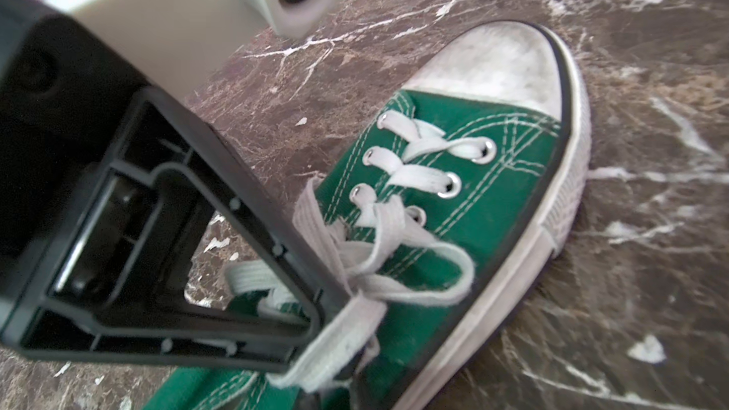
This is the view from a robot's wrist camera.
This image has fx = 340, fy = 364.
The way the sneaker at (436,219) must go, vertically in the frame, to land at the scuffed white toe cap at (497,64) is up.
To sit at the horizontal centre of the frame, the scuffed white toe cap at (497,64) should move left.
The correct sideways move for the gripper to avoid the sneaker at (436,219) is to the left.
